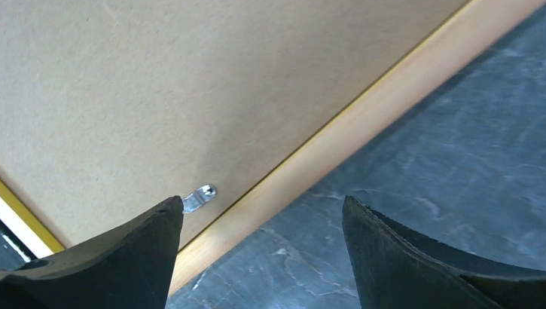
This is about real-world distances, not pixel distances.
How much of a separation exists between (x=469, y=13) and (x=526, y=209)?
0.086 metres

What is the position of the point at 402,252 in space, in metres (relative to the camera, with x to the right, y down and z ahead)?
(0.034, 0.026, 0.085)

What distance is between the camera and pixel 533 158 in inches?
5.25

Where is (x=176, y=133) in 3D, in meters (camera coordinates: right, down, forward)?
(-0.048, -0.010, 0.160)

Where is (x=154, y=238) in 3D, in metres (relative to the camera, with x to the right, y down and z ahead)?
(-0.041, 0.029, 0.109)

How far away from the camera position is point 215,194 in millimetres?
165

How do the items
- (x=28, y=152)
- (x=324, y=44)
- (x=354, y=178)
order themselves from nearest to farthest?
1. (x=324, y=44)
2. (x=354, y=178)
3. (x=28, y=152)

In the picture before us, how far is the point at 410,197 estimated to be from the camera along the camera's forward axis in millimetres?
151

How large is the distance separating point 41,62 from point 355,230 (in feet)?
0.588

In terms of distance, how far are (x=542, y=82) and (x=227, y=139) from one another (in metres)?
0.128

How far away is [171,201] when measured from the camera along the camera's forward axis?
0.134 meters

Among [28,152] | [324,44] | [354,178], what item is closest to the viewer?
[324,44]

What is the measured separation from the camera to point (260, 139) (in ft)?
0.493

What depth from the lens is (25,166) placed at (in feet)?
0.638

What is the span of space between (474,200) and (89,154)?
7.66 inches

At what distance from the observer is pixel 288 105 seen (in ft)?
0.468

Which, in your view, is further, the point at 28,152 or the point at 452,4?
the point at 28,152

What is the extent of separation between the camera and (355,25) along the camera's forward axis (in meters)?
0.128

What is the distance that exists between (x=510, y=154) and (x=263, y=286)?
0.454 ft

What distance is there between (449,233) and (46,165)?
222 mm

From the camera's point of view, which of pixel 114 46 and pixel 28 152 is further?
pixel 28 152

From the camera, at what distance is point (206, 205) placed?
0.168 meters

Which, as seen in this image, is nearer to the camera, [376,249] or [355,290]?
[376,249]
